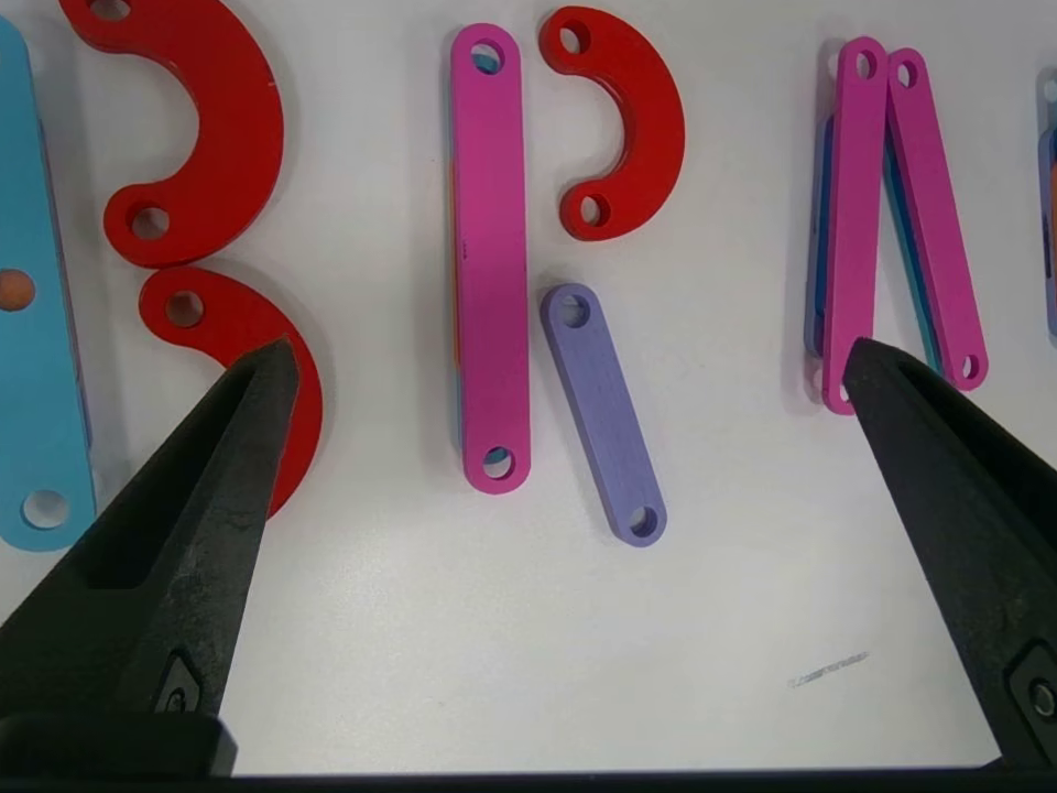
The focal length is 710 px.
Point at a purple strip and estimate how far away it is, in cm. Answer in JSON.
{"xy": [602, 413], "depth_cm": 22.0}
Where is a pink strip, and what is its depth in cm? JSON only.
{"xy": [489, 252], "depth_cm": 19.9}
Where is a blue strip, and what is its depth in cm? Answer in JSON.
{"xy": [6, 275], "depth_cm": 15.9}
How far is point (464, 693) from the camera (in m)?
0.216
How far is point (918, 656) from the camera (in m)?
0.289
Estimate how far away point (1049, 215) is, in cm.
30.2
